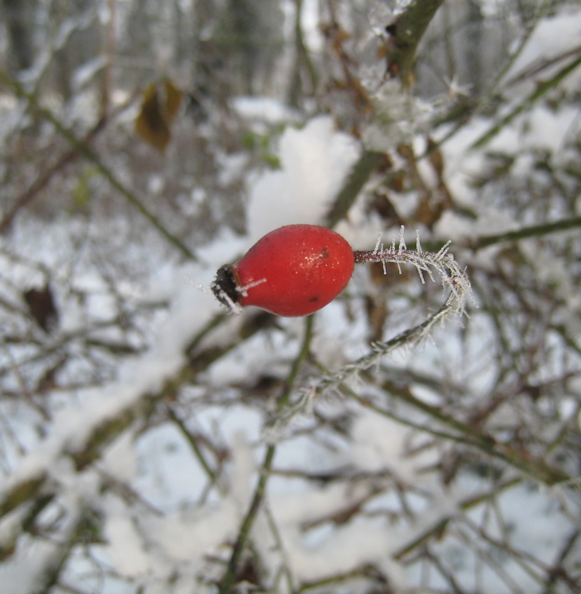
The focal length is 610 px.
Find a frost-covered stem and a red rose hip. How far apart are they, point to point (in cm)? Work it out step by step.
Frost-covered stem: at (378, 353), depth ≈ 9.9 cm
Red rose hip: at (289, 271), depth ≈ 8.0 cm
Difference across the image ≈ 1.9 cm
Depth difference = 9.9 - 8.0 = 1.9 cm
Total distance = √(difference across the image² + depth difference²) = √(1.9² + 1.9²) = 2.7 cm
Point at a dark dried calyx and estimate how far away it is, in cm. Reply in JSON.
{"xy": [225, 286], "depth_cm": 8.5}
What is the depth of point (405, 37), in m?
0.121
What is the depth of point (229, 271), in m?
0.085
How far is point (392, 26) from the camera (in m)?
0.121
